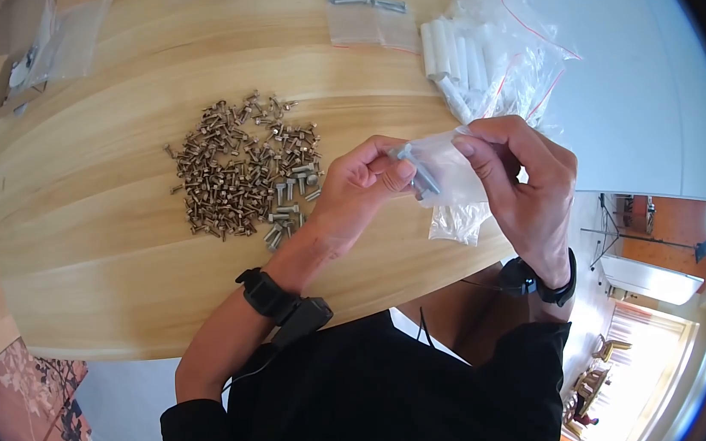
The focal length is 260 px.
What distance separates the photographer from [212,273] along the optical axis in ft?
0.900

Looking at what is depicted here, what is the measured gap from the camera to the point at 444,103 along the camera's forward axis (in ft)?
1.179

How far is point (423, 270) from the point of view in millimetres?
378

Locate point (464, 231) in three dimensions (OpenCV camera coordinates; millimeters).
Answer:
(173, 17, 382)

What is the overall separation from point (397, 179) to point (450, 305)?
0.705 metres

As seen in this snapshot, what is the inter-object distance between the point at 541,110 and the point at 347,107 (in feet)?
1.127

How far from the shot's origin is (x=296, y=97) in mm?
289

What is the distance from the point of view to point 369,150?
24.4 centimetres

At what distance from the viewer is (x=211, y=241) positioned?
0.886 ft

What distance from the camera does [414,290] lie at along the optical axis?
38.0 centimetres

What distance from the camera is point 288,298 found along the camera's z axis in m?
0.254

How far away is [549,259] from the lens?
0.531 ft

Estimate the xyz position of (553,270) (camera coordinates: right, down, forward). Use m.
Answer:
(0.172, 0.043, 0.173)

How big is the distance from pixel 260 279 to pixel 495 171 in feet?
0.738

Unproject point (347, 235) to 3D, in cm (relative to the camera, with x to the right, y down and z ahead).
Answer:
(-0.5, 1.4, 24.6)

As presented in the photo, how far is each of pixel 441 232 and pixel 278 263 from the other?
0.791ft
